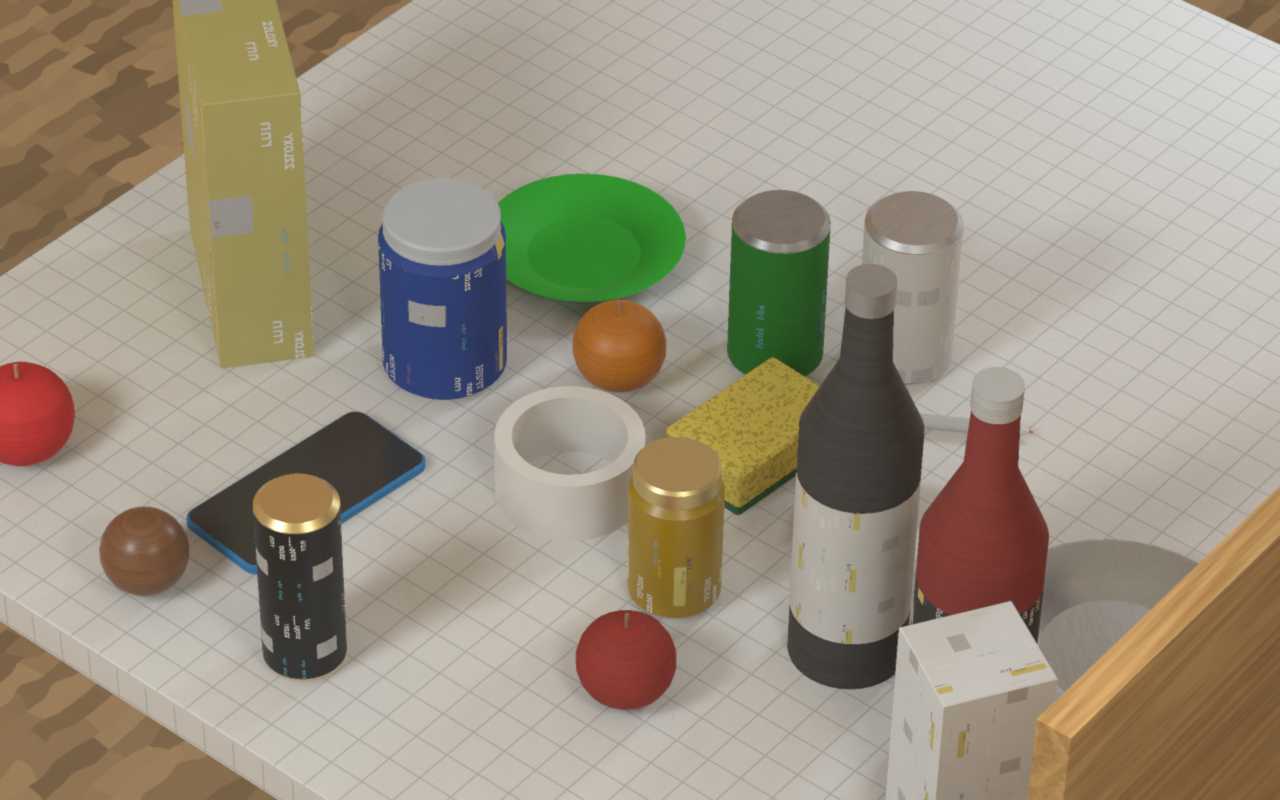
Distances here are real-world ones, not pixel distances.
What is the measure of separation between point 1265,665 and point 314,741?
2.129 feet

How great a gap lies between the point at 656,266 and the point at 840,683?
41.6cm

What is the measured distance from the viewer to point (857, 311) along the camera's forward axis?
235.2cm

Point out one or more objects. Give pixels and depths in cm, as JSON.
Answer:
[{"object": "can", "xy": [300, 576], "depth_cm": 245.7}, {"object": "phone", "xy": [325, 454], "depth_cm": 266.9}]

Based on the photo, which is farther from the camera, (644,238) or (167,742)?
(167,742)

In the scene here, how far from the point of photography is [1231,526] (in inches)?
103.96

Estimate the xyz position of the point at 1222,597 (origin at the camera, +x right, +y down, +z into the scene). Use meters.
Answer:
(0.291, 0.099, 2.016)

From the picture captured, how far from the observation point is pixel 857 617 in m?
2.481

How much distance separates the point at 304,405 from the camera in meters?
2.718

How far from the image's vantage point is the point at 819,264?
2.683m

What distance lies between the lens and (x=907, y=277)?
105.34 inches

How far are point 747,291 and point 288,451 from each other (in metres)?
0.324

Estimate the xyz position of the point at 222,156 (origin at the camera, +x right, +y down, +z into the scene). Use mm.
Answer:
(-272, -159, 2627)

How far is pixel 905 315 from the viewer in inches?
106.19

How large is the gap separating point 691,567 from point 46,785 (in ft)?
4.220

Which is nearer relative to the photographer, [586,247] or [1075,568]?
[1075,568]

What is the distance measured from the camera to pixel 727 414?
8.739 feet

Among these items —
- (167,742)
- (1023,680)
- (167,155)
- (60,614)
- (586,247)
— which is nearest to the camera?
(1023,680)
